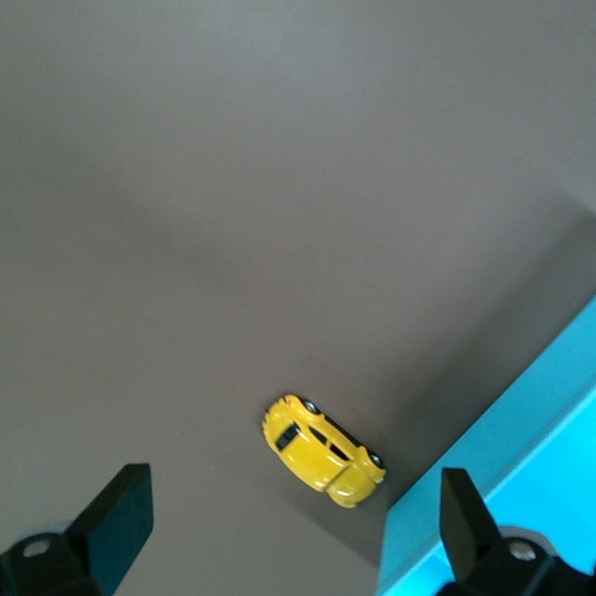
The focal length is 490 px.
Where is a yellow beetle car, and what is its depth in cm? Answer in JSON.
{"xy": [322, 455], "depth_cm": 37.6}
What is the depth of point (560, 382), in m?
0.315
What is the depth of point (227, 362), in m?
0.397
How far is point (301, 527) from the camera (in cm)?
42.4
